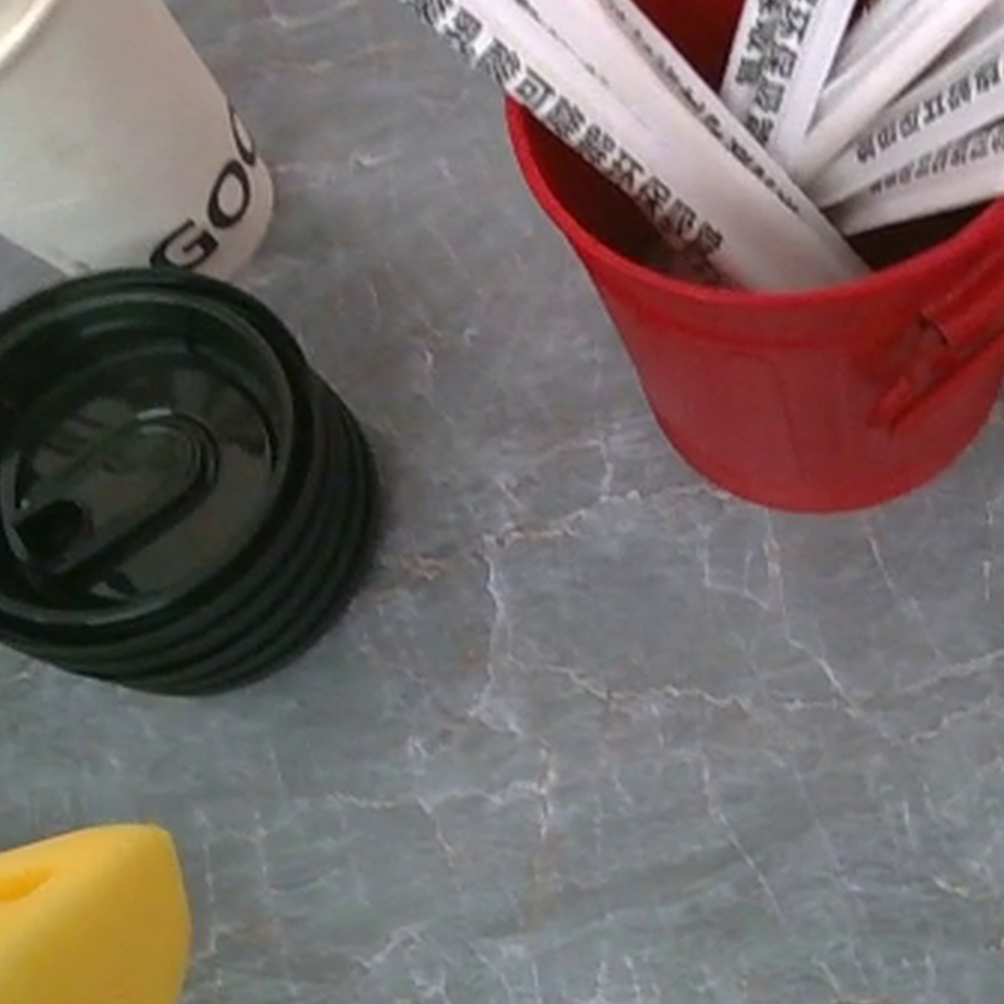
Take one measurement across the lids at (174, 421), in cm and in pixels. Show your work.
Actual span ≈ 9.0 cm
Edges: (53, 664), (240, 290)
Span in the image = √((240 - 53)² + (664 - 290)²) = 418 px
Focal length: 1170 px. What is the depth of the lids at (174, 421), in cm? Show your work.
Distance = focal length · actual span / span in the image = 1170 · 9.0 / 418 = 25.2 cm
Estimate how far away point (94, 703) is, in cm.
30.5
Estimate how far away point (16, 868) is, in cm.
8.2
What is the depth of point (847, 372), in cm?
20.0
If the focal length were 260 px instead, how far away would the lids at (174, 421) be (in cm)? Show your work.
Distance = focal length · actual span / span in the image = 260 · 9.0 / 418 = 5.6 cm
